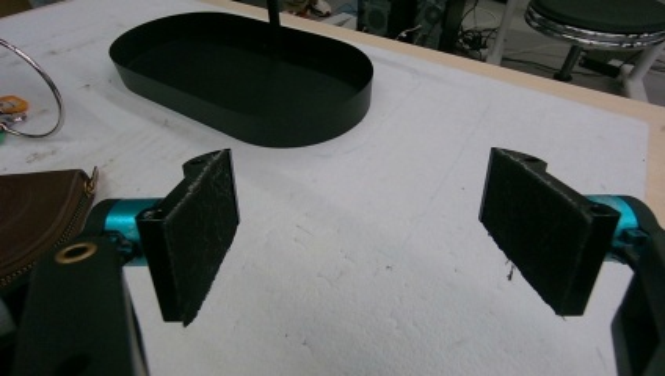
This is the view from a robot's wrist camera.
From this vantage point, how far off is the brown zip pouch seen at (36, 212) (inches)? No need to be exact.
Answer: 8
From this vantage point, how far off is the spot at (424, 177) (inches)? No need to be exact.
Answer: 10
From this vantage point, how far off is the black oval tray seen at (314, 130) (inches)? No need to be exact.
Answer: 11
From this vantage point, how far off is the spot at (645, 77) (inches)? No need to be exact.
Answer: 60
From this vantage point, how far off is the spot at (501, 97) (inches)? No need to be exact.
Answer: 13
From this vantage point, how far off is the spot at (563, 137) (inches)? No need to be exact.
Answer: 11
